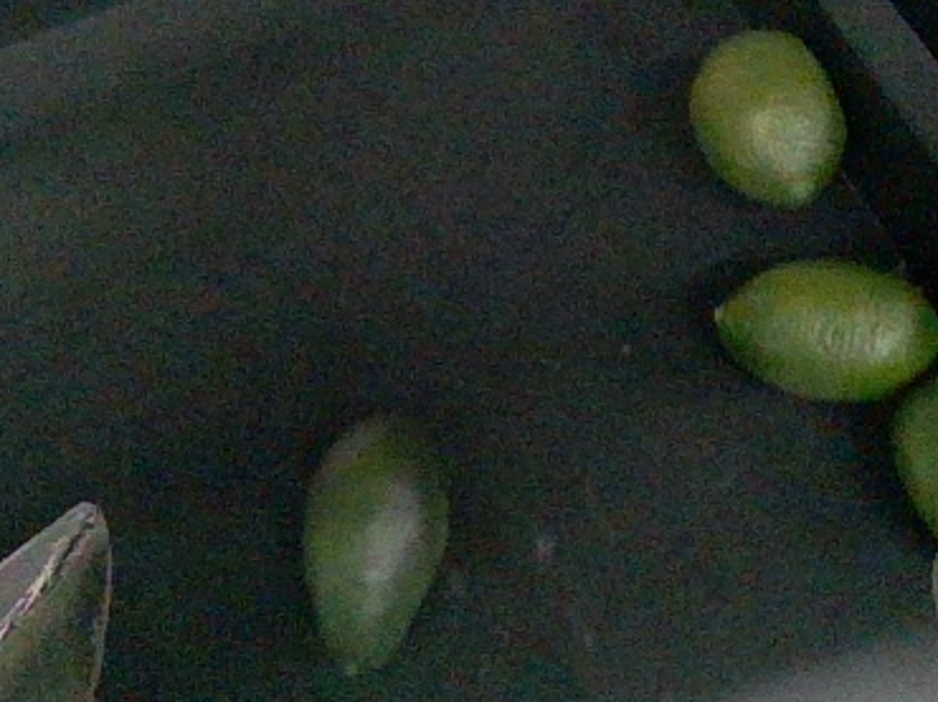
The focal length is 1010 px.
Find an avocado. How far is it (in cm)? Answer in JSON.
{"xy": [766, 117], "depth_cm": 43.2}
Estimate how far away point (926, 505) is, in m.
0.35
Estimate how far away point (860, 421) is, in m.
0.41
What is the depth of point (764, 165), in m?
0.43
